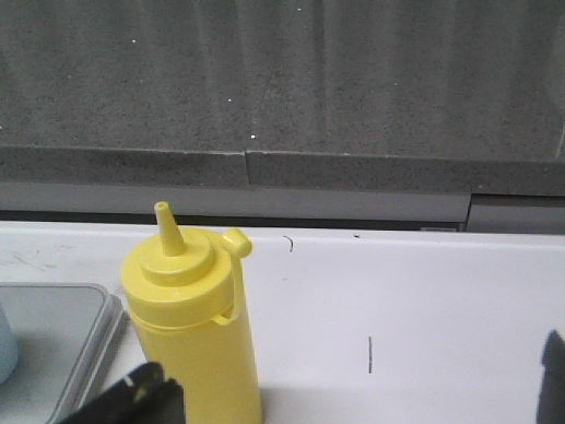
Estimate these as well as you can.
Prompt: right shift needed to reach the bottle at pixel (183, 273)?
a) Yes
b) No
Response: b

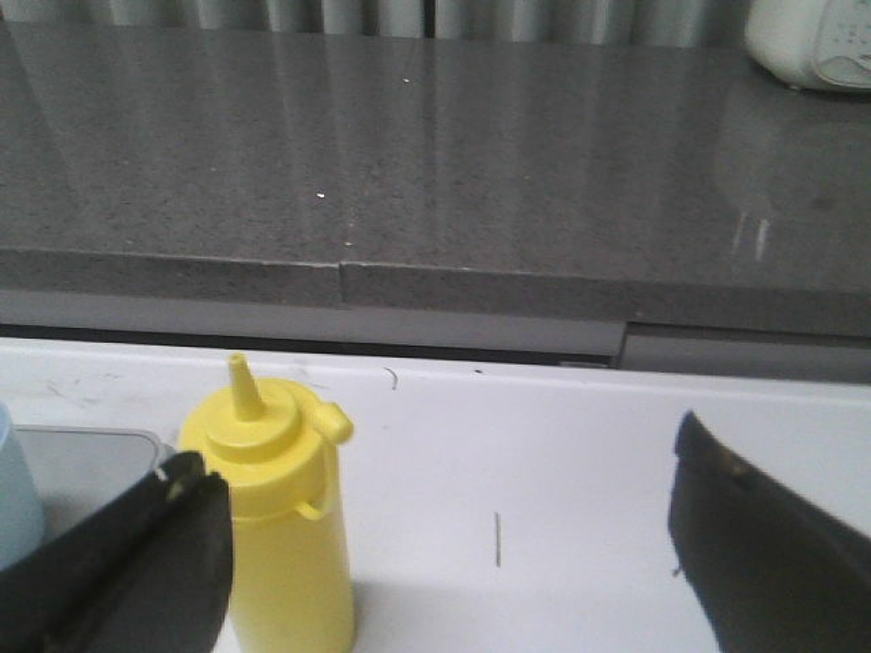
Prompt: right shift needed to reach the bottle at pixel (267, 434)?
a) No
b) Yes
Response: a

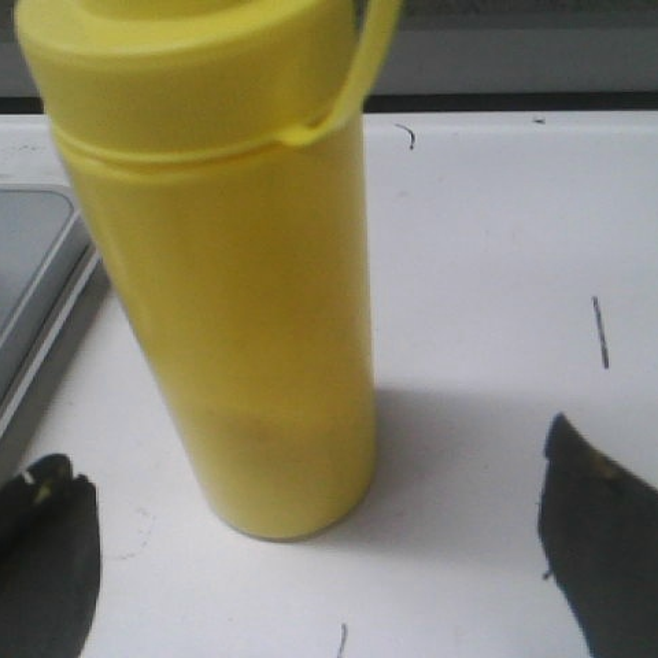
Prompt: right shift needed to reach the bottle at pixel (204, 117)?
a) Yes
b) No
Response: b

